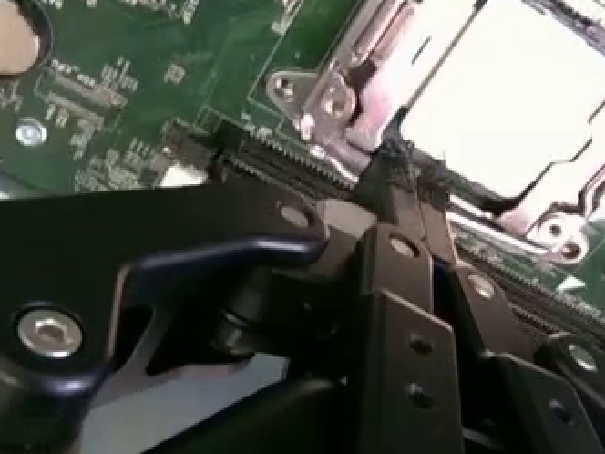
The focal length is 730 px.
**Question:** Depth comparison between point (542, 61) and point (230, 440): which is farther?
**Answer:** point (542, 61)

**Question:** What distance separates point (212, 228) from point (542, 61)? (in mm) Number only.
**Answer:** 103

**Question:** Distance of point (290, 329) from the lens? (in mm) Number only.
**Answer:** 112

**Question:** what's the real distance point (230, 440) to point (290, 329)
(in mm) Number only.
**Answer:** 39

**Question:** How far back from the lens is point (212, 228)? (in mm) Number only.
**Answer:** 101

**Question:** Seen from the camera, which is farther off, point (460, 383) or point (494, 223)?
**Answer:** point (494, 223)

